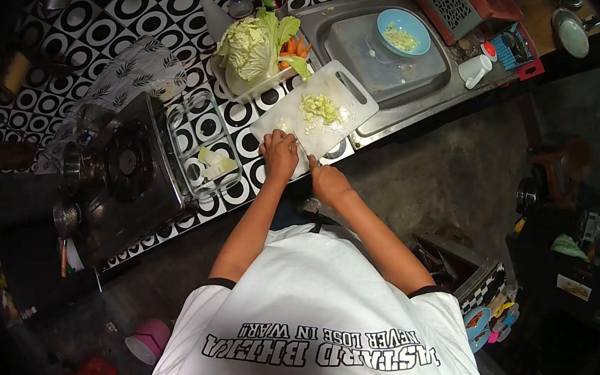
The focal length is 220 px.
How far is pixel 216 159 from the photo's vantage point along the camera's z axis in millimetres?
581

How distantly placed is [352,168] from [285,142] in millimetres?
942

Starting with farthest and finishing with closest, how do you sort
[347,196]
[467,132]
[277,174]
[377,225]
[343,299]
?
[467,132] → [277,174] → [347,196] → [377,225] → [343,299]

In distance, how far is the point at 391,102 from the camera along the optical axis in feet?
1.939

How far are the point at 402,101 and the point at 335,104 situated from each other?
0.748 ft

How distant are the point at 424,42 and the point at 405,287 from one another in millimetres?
695

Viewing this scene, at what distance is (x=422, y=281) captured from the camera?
1.010 feet

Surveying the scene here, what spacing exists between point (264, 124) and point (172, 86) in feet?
1.191

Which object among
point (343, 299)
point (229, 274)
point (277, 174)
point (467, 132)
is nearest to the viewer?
point (343, 299)

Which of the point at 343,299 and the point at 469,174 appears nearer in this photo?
the point at 343,299

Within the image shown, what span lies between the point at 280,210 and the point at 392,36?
751mm

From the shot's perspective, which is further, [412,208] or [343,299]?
[412,208]

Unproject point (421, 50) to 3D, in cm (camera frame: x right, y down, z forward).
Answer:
(37.5, -42.3, 49.9)

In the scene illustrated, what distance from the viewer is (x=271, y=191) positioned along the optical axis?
1.573ft

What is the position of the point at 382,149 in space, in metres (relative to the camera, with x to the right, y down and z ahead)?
(0.548, -0.250, 1.368)

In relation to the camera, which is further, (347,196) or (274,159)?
(274,159)

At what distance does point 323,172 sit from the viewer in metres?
0.455

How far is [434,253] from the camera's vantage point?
1135mm

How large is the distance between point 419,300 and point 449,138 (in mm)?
1544

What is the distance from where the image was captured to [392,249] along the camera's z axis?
0.344 metres

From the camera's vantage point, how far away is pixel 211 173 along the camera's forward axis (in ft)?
1.915

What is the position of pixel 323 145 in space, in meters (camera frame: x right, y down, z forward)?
(0.064, -0.114, 0.580)

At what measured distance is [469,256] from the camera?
787mm
